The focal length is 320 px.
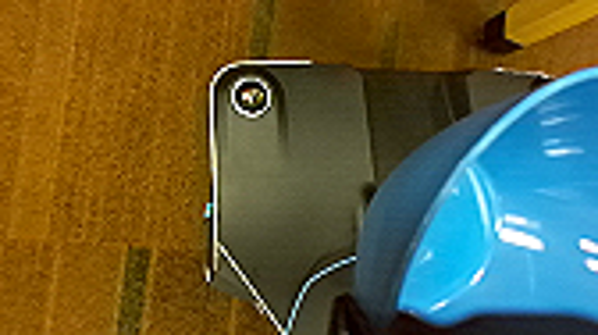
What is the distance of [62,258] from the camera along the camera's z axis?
63.6 cm

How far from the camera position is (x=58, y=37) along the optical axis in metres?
0.639

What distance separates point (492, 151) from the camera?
15.1 cm

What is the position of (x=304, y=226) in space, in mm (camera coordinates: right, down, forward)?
(7, 79, 437)

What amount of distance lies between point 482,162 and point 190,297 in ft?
2.244

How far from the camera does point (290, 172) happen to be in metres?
0.441

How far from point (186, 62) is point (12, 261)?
51.6cm

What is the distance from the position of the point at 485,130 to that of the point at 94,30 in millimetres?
779

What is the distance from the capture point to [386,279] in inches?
4.00

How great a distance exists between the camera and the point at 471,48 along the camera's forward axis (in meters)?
0.895

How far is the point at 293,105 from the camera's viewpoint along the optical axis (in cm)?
45.2

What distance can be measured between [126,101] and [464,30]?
0.876m

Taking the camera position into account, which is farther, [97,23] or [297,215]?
[97,23]

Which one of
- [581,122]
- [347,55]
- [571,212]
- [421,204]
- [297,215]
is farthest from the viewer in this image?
[347,55]

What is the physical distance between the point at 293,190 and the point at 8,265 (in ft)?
1.946

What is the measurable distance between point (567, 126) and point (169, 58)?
709 millimetres

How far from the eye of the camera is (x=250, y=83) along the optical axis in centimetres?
44.1

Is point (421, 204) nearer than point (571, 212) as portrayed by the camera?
Yes

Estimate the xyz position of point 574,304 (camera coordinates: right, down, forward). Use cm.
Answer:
(13.0, 6.5, 15.2)

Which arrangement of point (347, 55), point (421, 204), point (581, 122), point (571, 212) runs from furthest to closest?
point (347, 55)
point (571, 212)
point (581, 122)
point (421, 204)

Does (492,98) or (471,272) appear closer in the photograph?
(471,272)

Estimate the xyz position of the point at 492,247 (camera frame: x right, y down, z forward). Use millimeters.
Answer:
(109, 45, 181)

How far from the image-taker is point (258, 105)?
441mm
